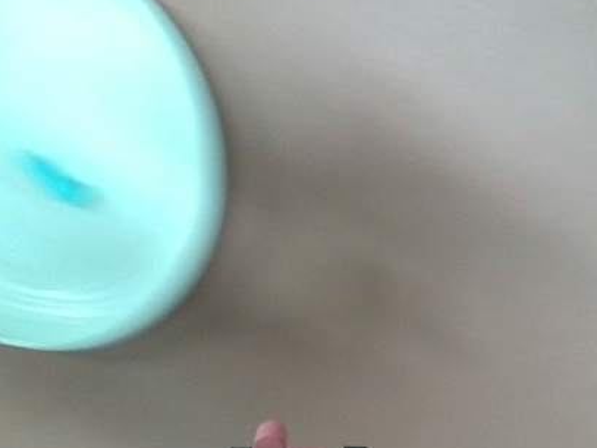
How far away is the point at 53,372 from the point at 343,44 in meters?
0.240

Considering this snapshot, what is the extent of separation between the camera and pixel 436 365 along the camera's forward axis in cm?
28.7

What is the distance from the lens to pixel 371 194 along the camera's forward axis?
0.890 feet

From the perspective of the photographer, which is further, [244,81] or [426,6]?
[244,81]

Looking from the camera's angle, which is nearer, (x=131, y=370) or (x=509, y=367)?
(x=509, y=367)

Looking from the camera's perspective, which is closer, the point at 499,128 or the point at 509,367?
the point at 499,128

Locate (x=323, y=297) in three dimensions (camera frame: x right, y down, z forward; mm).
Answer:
(13, 38, 288)

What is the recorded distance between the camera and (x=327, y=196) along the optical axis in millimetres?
275

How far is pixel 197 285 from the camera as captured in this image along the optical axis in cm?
29.9

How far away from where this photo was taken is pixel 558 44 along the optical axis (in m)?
0.242

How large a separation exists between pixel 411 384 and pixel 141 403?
0.503 feet

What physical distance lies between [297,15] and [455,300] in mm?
153

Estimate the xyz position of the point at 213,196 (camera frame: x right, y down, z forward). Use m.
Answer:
(-0.040, -0.013, 0.278)

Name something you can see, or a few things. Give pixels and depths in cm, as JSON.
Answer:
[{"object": "green plate", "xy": [153, 275], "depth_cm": 27.5}]

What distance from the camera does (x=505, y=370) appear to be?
0.282 m

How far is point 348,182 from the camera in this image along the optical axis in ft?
0.893

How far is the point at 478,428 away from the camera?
292 mm

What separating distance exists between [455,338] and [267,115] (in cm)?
14.4
